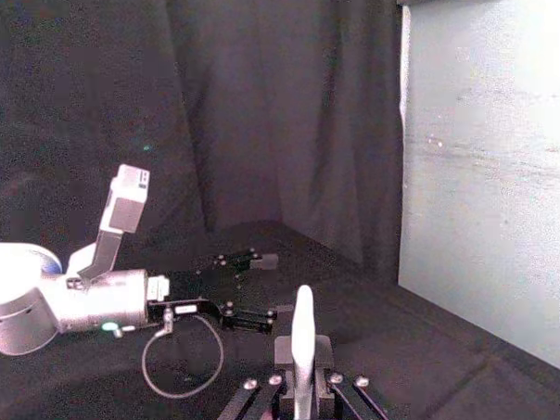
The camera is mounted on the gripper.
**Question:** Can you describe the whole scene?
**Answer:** A gripper at the bottom of the view holds a slender white object upright. Another robot arm with black gripper fingers and a looping cable reaches in from the left. Dark cloth covers the background and the surface below, and a plain pale grey panel stands on the right.

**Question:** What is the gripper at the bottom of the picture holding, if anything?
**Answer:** A slender white object

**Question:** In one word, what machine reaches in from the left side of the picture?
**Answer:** Robot

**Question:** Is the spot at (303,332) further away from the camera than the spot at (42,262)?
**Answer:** no

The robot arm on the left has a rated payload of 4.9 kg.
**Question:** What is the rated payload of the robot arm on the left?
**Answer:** The robot arm on the left has a rated payload of 4.9 kg.

